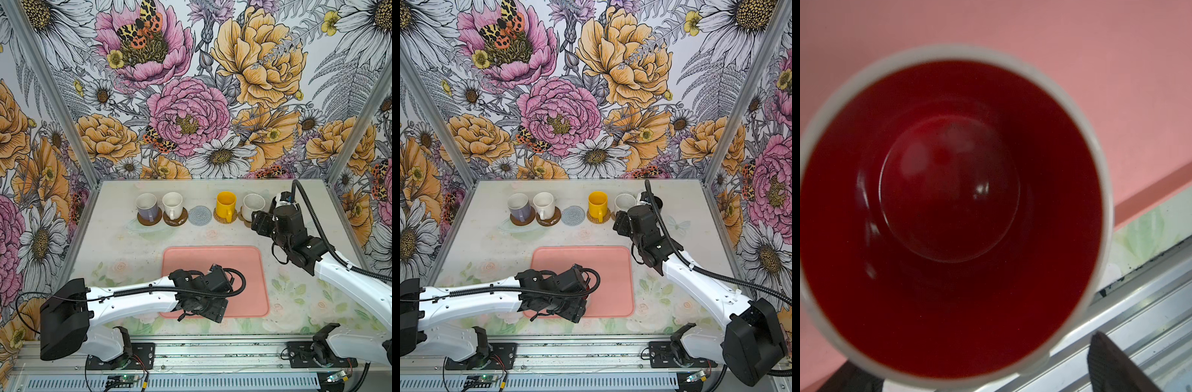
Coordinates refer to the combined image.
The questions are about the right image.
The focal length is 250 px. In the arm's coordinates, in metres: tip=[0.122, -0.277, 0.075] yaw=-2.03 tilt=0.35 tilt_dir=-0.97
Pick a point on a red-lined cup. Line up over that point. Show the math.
Red-lined cup: at (946, 219)
Spot straight below the gripper: (968, 277)
Offset right in the picture ~ -0.012 m
Offset up in the picture ~ 0.036 m
Picture right, in the arm's axes = (cos(yaw), sin(yaw)) = (cos(-2.03), sin(-2.03)) = (-0.443, -0.896)
Picture up, in the arm's axes = (-sin(yaw), cos(yaw)) = (0.896, -0.443)
Move = offset right * picture right + offset up * picture up = -0.012 * (-0.443, -0.896) + 0.036 * (0.896, -0.443) = (0.038, -0.005) m
New position = tip + move = (0.122, -0.277) + (0.038, -0.005) = (0.160, -0.282) m
Distance to move = sqrt(0.038**2 + (-0.005)**2) = 0.038 m
Lined up to begin with (within 0.02 m)? 0.038 >= 0.02, so no
